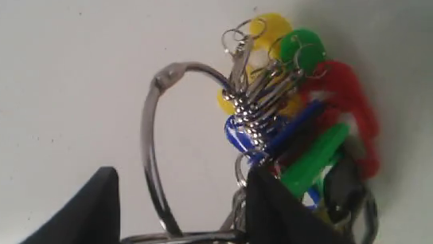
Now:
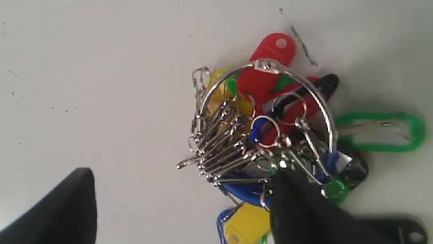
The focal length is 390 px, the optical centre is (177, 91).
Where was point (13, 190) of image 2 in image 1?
[13, 229]
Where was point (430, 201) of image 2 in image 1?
out of view
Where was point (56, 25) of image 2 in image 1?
[30, 50]
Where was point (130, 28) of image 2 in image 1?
[105, 43]
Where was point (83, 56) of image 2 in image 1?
[62, 79]
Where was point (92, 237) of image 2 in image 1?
on the gripper
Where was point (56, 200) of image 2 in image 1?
on the gripper
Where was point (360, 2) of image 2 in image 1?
out of view
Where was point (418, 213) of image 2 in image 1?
out of view
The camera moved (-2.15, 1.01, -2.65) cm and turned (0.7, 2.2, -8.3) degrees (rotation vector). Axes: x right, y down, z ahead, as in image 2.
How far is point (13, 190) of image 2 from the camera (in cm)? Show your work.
Same point in image 1: (13, 229)
Lens distortion: small
Corrected for the turn = (13, 229) rotated by (-0.7, -2.2, 8.3) degrees = (-25, 210)
Parallax in x = -25 − 13 = -38 px
Pixels from centre = -25 − 177 = -202 px
Depth = (focal length × move right − pixels from centre × move ahead) / parallax = (390 × (-2.15) − (-202) × (-2.65)) / (-38) = (-838.5 − 535.3) / (-38) = -1373.8 / (-38) = 36.2 cm
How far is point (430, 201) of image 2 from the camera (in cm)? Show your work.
Same point in image 1: out of view, so can't triangulate
Depth by eye ≈ 22.2 cm
